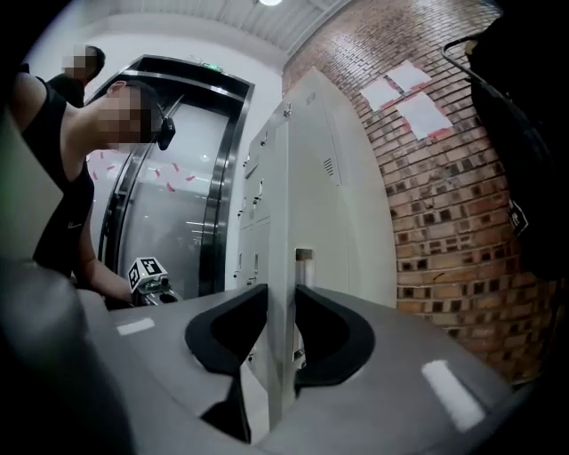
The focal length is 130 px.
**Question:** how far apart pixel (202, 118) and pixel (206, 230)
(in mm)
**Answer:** 1318 mm.

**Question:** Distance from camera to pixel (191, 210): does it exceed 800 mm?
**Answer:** Yes.

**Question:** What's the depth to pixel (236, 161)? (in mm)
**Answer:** 1072 mm.

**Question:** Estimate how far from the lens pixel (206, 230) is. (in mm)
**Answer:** 1017 mm.

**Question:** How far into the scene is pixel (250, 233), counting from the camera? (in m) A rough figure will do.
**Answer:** 0.81 m.

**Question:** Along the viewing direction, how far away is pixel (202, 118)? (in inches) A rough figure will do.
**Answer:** 46 in.

